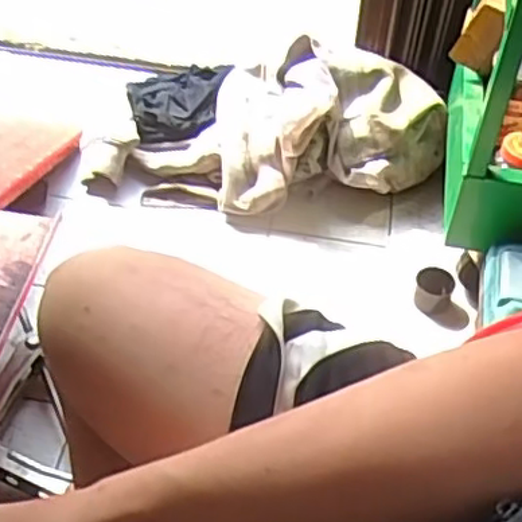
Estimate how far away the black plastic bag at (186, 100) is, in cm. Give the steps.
Opposite edges: (126, 94), (233, 66)
Physical size ≈ 20.2 cm
Apparent size = √((233 − 126)² + (94 − 66)²) = 111 px
Focal length ≈ 770 px
Distance = focal length × physical size / apparent size = 770 × 20.2 / 111 = 140.1 cm
